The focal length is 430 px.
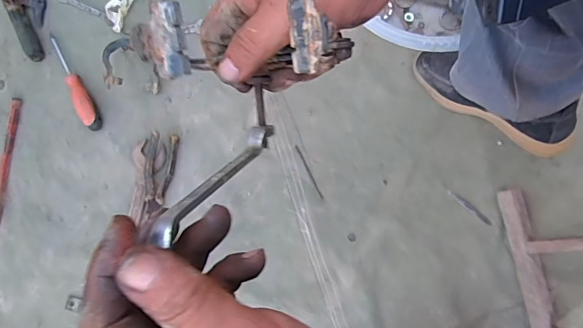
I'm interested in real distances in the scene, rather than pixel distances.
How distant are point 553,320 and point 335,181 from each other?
0.39 meters

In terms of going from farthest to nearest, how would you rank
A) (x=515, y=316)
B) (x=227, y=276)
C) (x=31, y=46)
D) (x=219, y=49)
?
(x=31, y=46)
(x=515, y=316)
(x=219, y=49)
(x=227, y=276)

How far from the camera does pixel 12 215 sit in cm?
73.1

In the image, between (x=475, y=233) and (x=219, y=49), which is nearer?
(x=219, y=49)

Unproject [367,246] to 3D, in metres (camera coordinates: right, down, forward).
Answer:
(0.124, 0.135, 0.710)

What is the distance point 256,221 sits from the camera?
713mm

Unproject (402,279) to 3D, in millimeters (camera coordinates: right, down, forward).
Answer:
(181, 188, 702)

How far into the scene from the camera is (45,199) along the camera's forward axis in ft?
2.42

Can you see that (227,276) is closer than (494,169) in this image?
Yes

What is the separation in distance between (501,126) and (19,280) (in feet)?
2.71

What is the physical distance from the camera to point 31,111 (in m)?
0.76

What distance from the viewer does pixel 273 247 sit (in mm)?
716

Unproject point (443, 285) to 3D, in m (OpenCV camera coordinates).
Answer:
(0.245, 0.194, 0.693)

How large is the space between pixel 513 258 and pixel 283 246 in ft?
1.22

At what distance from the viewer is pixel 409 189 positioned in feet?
2.39

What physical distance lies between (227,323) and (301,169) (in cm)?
57.3

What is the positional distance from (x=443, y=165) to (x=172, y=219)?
624 millimetres

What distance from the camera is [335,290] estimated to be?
70.9 centimetres

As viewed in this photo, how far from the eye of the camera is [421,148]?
73.9cm

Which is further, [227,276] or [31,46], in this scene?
[31,46]

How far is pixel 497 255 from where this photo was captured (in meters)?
0.70

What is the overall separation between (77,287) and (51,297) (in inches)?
1.71

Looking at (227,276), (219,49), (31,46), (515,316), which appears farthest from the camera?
(31,46)
